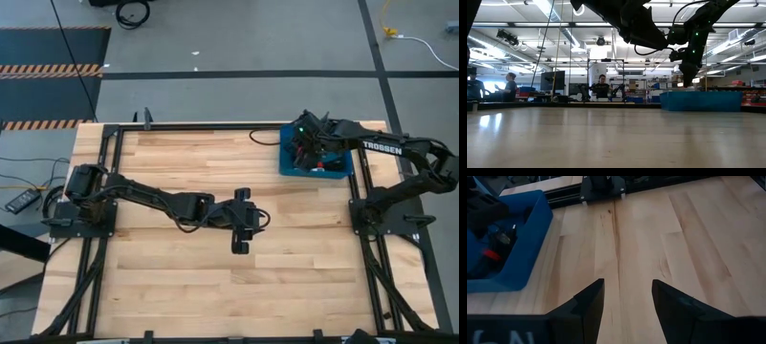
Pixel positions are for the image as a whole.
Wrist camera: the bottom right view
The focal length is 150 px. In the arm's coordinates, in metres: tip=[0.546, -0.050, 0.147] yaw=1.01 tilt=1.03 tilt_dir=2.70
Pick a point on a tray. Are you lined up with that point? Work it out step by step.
Tray: pixel (522, 256)
Spot straight below the gripper: (644, 334)
Offset right in the image ≈ -0.223 m
Offset up in the image ≈ 0.143 m
Image right, in the arm's axes = (cos(yaw), sin(yaw)) = (cos(1.01), sin(1.01)) = (0.532, 0.847)
Image up, in the arm's axes = (-sin(yaw), cos(yaw)) = (-0.847, 0.532)
Move = offset right * image right + offset up * image up = -0.223 * (0.532, 0.847) + 0.143 * (-0.847, 0.532) = (-0.240, -0.113) m
Goal = tip + move = (0.546, -0.050) + (-0.240, -0.113) = (0.306, -0.163) m
Distance to move = sqrt((-0.240)^2 + (-0.113)^2) = 0.265 m
Lined up (within 0.02 m)? 0.265 >= 0.02, so no
